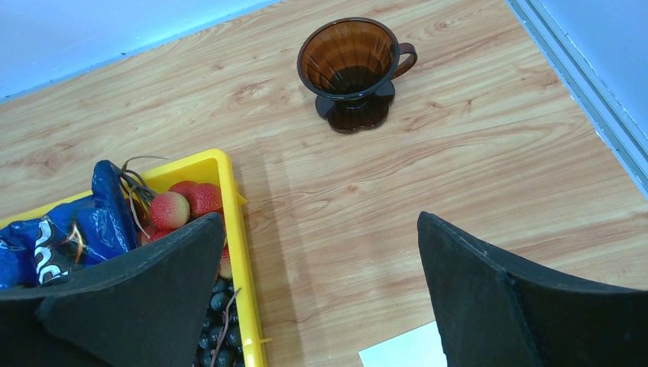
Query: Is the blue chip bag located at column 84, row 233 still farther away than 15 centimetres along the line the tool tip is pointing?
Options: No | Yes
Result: No
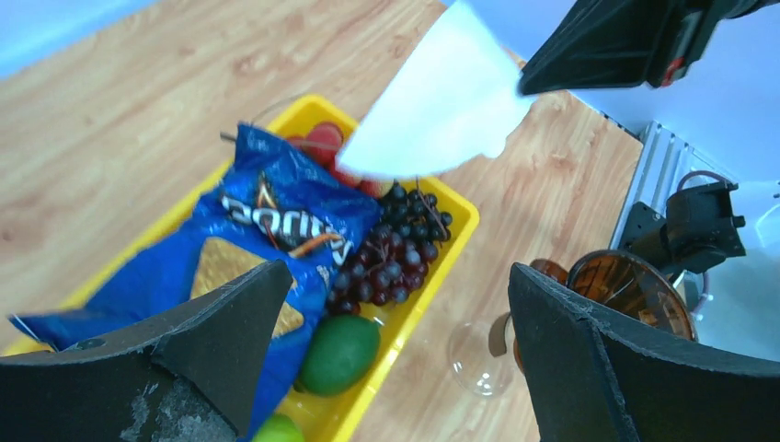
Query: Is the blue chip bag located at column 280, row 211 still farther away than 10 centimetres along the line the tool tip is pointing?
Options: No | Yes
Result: Yes
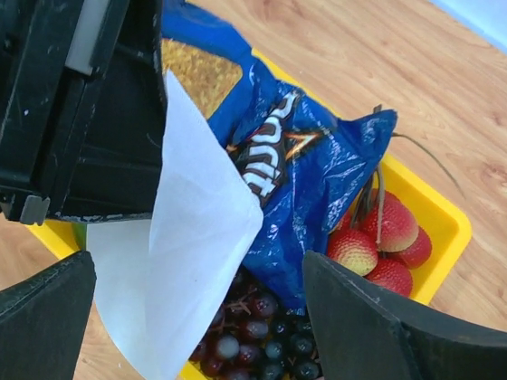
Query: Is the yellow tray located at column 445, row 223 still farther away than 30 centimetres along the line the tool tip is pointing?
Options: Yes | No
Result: No
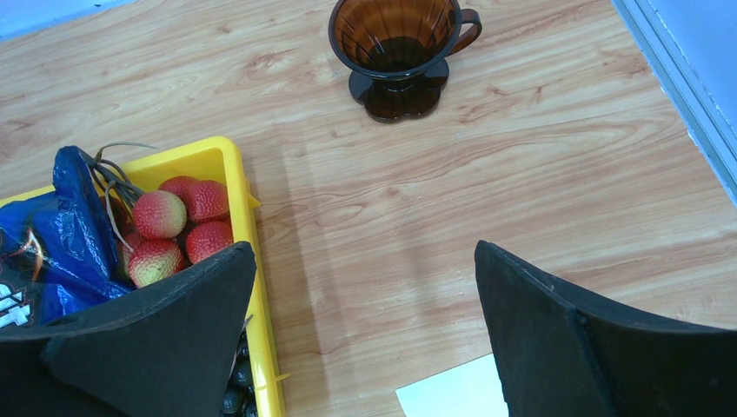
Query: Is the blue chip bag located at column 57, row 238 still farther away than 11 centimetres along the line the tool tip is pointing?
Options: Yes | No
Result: No
